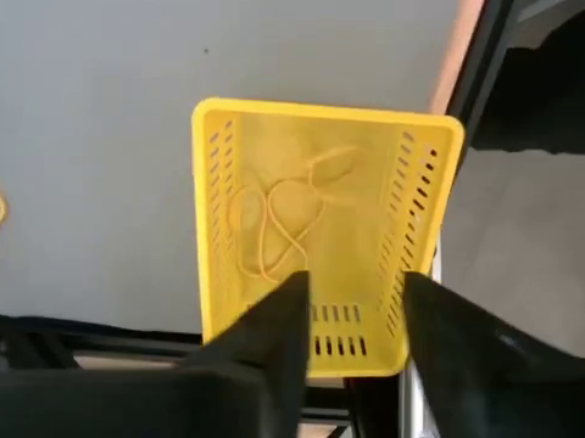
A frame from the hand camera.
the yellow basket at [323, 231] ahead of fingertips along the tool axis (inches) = 5.2
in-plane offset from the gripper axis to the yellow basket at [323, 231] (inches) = left: 0.3; down: 1.3
